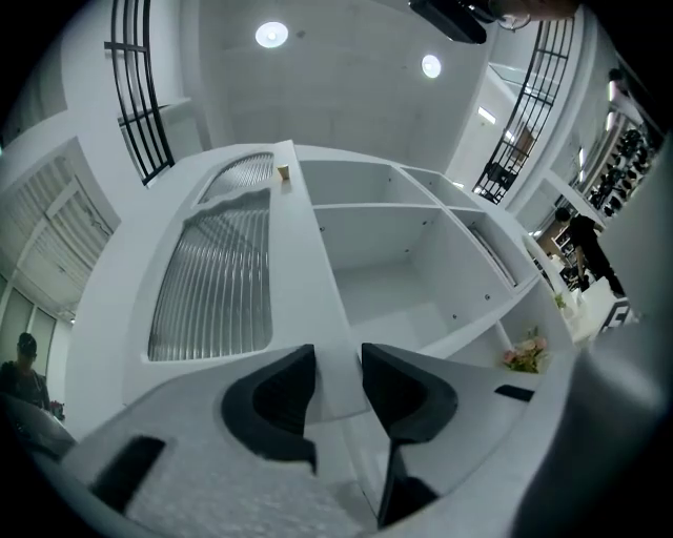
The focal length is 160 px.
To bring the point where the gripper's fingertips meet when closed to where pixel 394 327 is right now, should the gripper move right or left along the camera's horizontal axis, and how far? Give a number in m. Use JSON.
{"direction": "right", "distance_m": 0.164}

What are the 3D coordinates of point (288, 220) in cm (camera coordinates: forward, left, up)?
(15.3, 4.8, 4.8)

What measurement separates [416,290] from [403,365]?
0.52 metres

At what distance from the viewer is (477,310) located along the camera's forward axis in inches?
12.97

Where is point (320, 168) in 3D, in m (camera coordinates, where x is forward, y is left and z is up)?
(0.529, 0.060, 0.365)

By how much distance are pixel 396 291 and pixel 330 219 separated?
0.33m

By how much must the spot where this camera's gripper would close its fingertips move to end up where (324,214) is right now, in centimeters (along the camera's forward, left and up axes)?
(22.1, 3.4, 16.6)

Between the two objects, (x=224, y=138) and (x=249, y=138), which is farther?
(x=249, y=138)

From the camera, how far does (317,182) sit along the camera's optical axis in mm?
567

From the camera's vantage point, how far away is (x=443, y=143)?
2930mm

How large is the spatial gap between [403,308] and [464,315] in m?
0.19

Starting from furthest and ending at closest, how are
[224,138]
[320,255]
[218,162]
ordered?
[224,138], [218,162], [320,255]

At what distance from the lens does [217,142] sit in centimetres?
236.4

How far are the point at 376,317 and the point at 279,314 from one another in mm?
391

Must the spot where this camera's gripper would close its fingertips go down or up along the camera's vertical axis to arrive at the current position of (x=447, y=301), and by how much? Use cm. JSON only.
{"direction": "down", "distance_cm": 5.4}

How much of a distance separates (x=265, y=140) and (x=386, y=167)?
16.139ft

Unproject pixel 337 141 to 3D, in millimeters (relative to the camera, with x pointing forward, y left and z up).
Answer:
(3933, -18, 3703)

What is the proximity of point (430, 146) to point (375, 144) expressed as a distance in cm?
161.2

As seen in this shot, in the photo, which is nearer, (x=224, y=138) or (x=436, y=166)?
(x=224, y=138)

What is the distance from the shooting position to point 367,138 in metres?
3.88

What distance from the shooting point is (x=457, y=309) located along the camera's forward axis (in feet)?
1.30

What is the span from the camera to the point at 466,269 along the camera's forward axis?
0.36 m

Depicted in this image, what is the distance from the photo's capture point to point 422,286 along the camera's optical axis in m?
0.53

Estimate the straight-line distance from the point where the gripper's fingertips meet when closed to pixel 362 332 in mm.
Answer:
342

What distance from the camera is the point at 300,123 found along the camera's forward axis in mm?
3400

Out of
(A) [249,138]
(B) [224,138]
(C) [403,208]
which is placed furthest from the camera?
(A) [249,138]

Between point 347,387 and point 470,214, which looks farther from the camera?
point 470,214
